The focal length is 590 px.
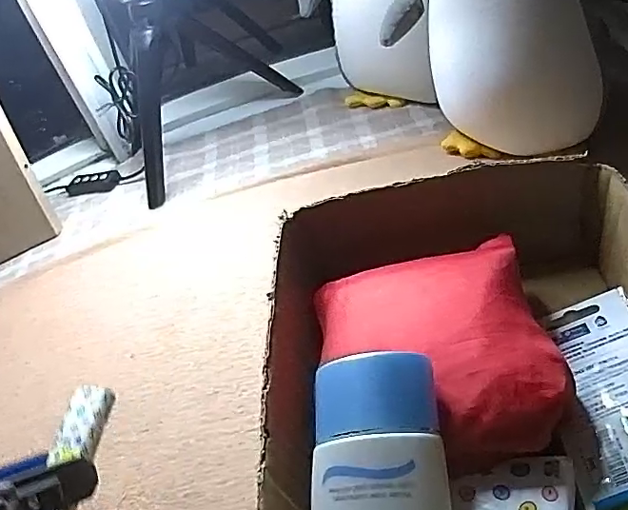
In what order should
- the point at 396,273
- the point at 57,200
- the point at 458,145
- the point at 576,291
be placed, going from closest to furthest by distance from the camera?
1. the point at 396,273
2. the point at 576,291
3. the point at 458,145
4. the point at 57,200

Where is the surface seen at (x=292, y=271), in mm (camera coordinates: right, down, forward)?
(-10, 8, 290)

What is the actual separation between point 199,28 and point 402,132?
0.691 feet

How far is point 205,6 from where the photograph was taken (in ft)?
1.876

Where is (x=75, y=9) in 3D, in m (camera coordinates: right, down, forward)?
(-0.230, -0.261, 0.520)

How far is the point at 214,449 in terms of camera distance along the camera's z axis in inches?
11.30

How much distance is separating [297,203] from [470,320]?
9.04 inches

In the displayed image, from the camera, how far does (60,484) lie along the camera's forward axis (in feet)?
0.679

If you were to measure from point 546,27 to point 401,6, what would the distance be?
11.1 centimetres

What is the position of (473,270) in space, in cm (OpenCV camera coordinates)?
(6.8, 0.5, 24.7)

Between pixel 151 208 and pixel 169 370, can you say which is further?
pixel 151 208

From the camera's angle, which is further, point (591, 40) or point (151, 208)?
point (151, 208)

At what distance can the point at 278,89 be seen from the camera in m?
0.603

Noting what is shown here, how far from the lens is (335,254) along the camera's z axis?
0.317 meters

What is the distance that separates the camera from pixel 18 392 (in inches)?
14.85

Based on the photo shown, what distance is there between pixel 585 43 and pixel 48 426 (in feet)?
1.371

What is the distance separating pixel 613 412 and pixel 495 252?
0.087 m

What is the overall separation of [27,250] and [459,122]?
0.414 meters

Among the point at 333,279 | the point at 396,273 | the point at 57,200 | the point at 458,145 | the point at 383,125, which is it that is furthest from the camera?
the point at 57,200

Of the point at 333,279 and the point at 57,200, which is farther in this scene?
the point at 57,200

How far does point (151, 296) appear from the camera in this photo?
15.88 inches

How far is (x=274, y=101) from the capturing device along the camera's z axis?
0.600 meters

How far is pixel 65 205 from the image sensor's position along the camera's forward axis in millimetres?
586
